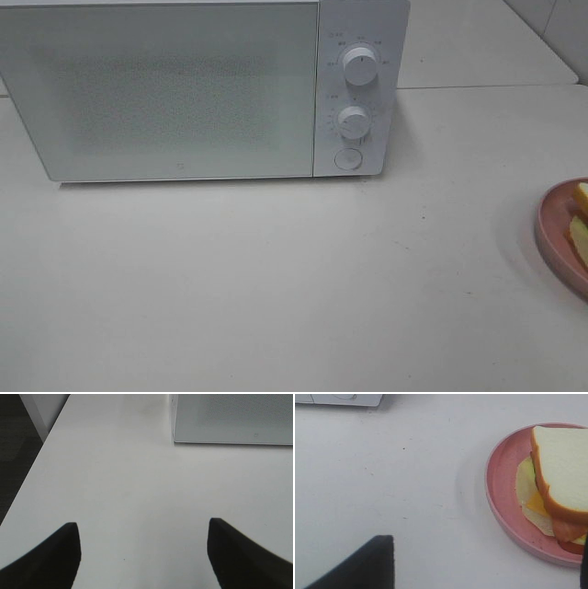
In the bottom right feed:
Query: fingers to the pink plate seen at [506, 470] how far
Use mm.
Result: 334 mm
